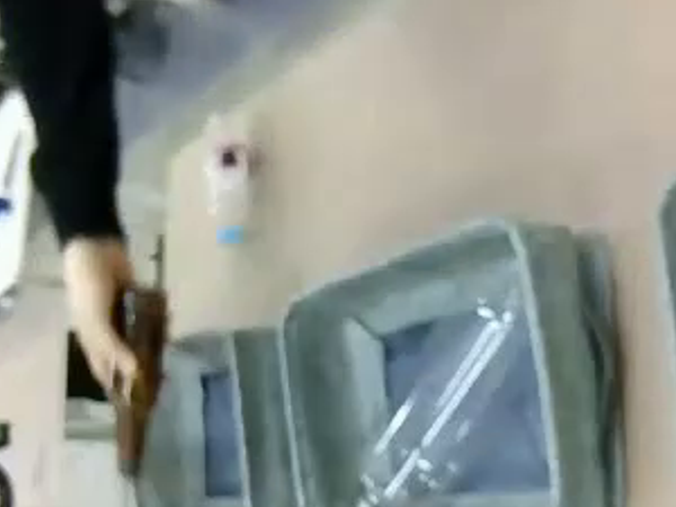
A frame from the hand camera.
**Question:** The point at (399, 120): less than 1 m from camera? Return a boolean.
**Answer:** true

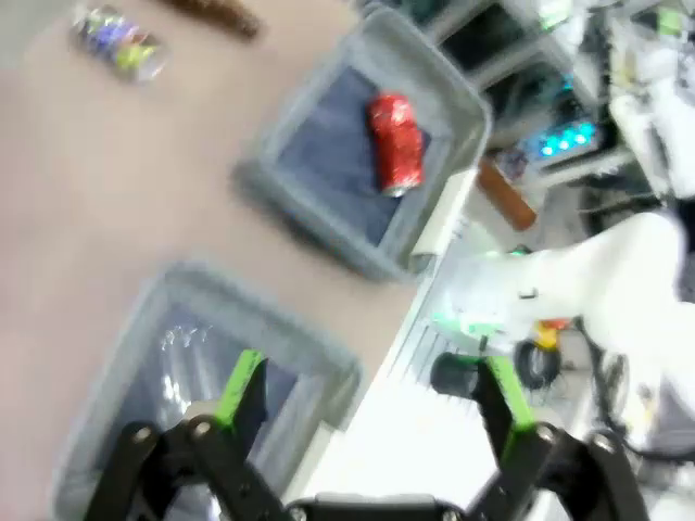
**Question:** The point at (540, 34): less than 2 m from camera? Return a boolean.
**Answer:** true

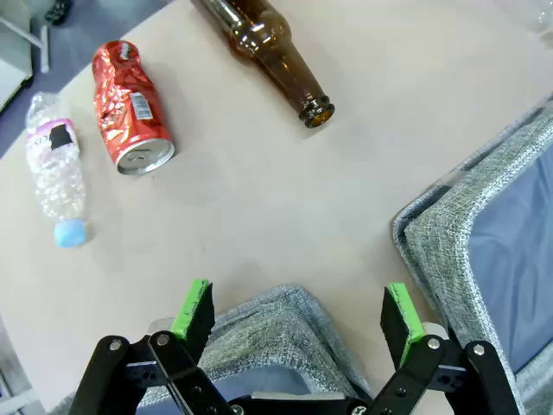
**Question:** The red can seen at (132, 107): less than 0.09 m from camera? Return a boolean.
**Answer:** false

